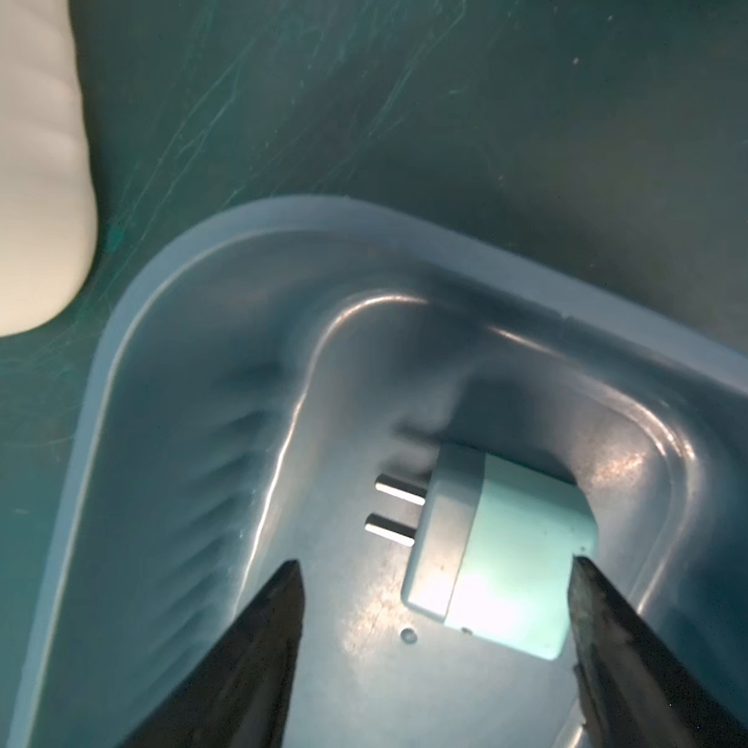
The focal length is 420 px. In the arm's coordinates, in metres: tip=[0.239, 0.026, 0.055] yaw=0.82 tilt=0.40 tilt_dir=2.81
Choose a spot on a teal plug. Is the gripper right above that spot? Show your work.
Teal plug: at (504, 531)
Where the gripper would land: (458, 544)
Error right in the image ≈ 0.012 m
Error up in the image ≈ 0.005 m
Image right, in the arm's axes = (cos(yaw), sin(yaw)) = (cos(0.82), sin(0.82)) = (0.682, 0.731)
Image up, in the arm's axes = (-sin(yaw), cos(yaw)) = (-0.731, 0.682)
Move = error right × image right + error up × image up = 0.012 × (0.682, 0.731) + 0.005 × (-0.731, 0.682) = (0.005, 0.012) m
Goal = tip + move = (0.239, 0.026) + (0.005, 0.012) = (0.244, 0.038) m
Length of the move = √(0.005² + 0.012²) = 0.013 m
Lined up (within 0.02 m)? 0.013 < 0.02, so yes
